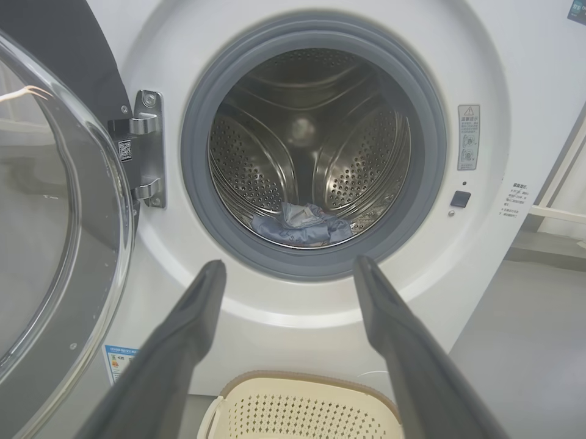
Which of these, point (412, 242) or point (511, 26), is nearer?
point (511, 26)

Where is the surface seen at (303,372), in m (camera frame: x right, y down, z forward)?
(0.019, 0.268, 0.501)

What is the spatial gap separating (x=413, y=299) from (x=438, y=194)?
0.16 metres

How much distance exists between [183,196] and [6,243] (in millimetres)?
200

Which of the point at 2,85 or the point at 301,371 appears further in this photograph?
the point at 301,371

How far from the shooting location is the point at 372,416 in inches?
18.18

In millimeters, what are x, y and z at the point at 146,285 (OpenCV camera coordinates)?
(-206, 94, 418)

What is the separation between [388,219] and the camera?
435 millimetres

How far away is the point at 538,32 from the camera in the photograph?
0.977ft

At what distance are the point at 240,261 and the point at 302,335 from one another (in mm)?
159

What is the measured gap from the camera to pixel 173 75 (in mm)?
330

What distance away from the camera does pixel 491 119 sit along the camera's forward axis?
0.35 m

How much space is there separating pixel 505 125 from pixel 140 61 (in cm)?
41.6

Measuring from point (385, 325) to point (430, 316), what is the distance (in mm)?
450

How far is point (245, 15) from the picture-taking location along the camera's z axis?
309 mm

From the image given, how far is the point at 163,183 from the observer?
1.224 feet

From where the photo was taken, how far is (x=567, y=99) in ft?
1.07

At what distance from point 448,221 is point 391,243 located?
84mm

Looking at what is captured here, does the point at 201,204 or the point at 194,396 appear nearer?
the point at 201,204

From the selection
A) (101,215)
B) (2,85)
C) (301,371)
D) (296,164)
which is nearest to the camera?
(2,85)

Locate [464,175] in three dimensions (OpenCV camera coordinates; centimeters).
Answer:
(22.4, -5.7, 38.1)

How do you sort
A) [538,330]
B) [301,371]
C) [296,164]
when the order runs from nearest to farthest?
1. [301,371]
2. [296,164]
3. [538,330]

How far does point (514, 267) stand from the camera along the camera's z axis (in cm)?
128.5
